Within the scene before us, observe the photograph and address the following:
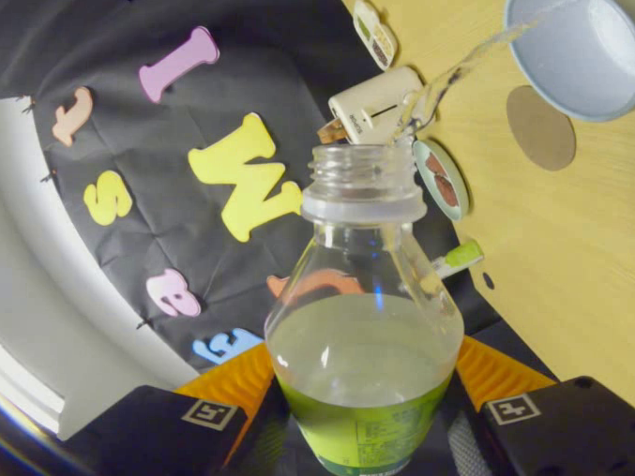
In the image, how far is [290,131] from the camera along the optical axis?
772 millimetres

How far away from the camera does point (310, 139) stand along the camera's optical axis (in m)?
0.77

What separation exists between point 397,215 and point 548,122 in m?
0.29

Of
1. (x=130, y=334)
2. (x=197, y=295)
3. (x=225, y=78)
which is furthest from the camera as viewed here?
(x=130, y=334)

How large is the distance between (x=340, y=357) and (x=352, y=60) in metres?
0.80

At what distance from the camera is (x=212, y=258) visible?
3.381 ft

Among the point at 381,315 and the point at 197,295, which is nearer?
the point at 381,315

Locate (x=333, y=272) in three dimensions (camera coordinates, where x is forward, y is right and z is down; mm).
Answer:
(89, 5, 12)

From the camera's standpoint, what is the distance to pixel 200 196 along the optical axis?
36.24 inches

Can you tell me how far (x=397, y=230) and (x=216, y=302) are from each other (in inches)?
46.03

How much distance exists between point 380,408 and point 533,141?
36.8 centimetres

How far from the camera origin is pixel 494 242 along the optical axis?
1.974 feet

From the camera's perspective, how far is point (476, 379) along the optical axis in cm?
8.6

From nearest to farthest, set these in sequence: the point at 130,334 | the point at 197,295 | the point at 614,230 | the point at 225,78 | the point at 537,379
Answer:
the point at 537,379
the point at 614,230
the point at 225,78
the point at 197,295
the point at 130,334

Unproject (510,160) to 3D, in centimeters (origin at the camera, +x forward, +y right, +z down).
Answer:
(36.9, 28.5, -12.8)

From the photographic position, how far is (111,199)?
0.98 m

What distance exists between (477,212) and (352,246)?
0.65m

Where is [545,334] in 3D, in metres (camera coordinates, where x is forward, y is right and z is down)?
(0.504, 0.494, 0.275)

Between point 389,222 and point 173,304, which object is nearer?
point 389,222

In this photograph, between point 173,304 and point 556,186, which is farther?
point 173,304

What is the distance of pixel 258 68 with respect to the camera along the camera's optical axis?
691 mm

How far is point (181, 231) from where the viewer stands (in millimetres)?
999

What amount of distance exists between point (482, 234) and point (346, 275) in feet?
2.29
